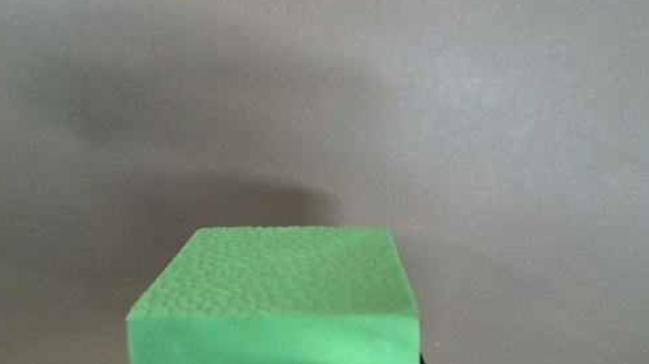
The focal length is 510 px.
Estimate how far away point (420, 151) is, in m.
0.205
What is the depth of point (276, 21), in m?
0.198
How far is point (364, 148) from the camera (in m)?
0.205
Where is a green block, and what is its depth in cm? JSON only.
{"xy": [280, 329], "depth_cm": 10.6}
